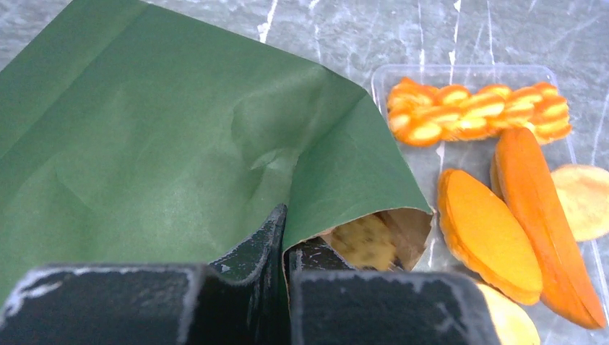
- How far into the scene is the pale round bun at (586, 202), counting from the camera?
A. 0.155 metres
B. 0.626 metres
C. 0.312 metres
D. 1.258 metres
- C. 0.312 metres
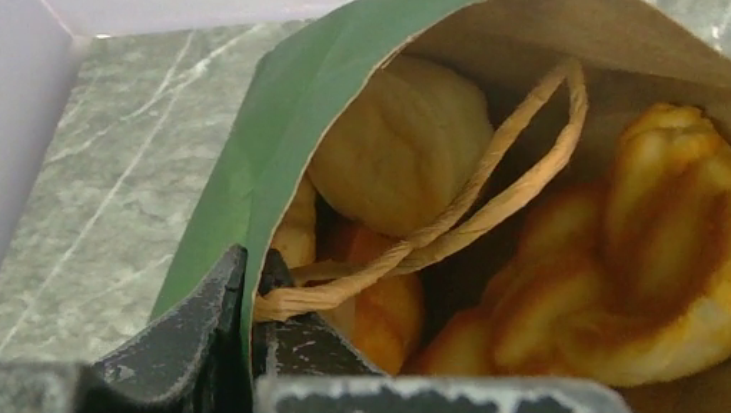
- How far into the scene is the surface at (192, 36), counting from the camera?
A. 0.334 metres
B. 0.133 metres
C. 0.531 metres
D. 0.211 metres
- C. 0.531 metres
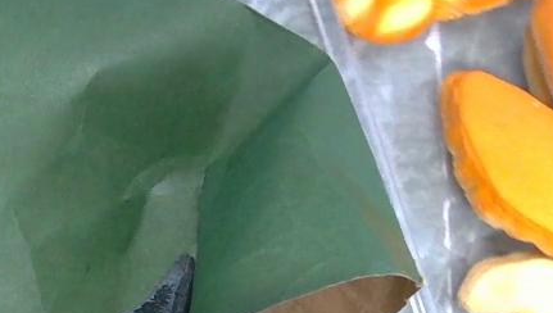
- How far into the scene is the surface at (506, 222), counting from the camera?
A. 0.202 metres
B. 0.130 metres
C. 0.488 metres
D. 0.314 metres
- D. 0.314 metres
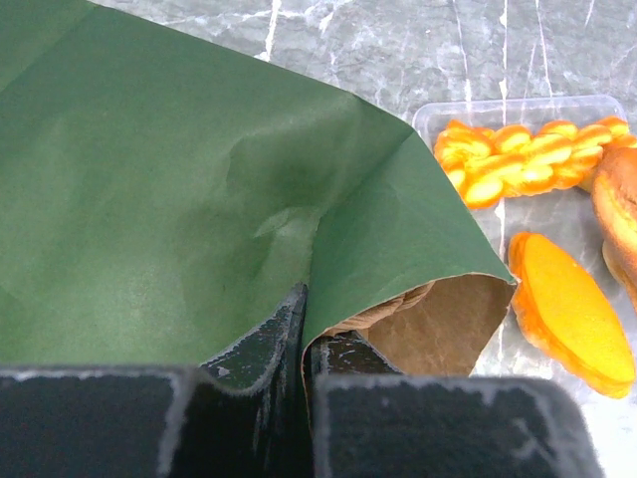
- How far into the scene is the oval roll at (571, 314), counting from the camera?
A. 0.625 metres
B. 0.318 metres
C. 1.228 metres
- B. 0.318 metres
